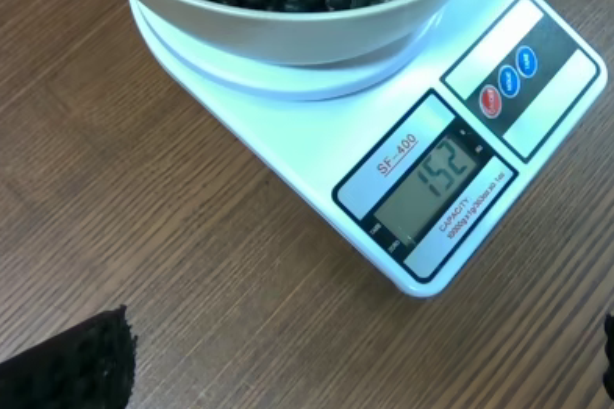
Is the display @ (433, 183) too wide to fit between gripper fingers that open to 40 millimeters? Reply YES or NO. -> NO
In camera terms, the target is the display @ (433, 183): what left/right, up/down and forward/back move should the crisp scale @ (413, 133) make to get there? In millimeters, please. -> right by 9, down by 22 and back by 2
